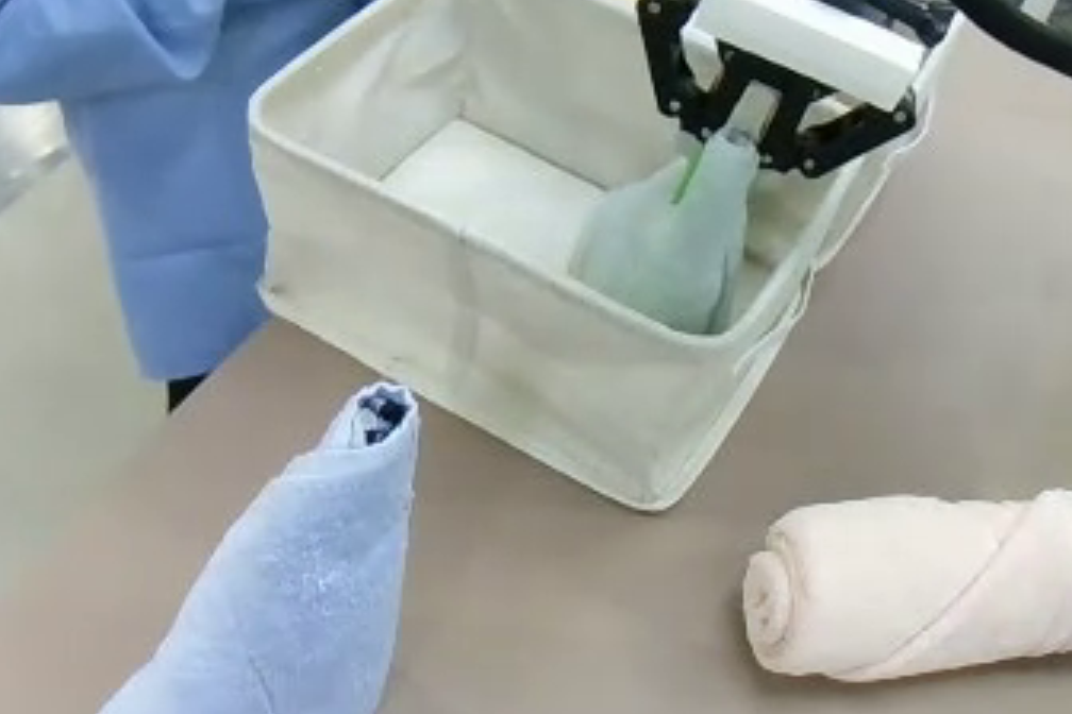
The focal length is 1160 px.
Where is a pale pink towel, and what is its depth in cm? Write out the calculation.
Location: (869, 588)
Edge pixels: (945, 501), (963, 666)
Size in pixels = √((963 − 945)² + (666 − 501)²) = 166 px
Physical size ≈ 8.5 cm
Depth = focal length × physical size ÷ size in pixels = 1160 × 8.5 ÷ 166 = 59.4 cm
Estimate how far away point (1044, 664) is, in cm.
62.7
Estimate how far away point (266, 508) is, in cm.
39.8
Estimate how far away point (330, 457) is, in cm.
38.8
